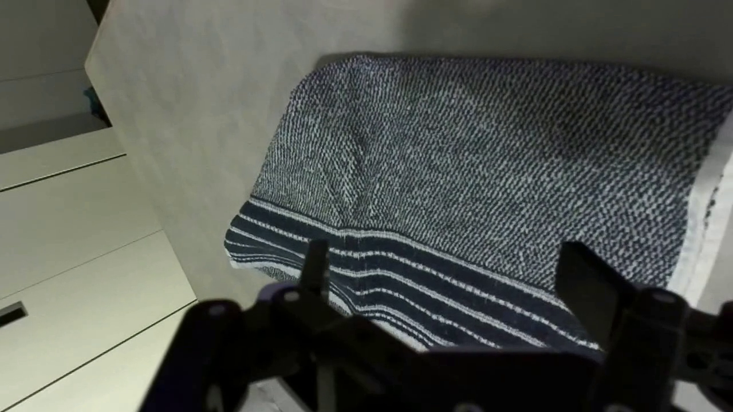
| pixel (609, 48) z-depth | 0.206 m |
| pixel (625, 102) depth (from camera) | 0.194 m |
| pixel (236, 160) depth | 0.481 m |
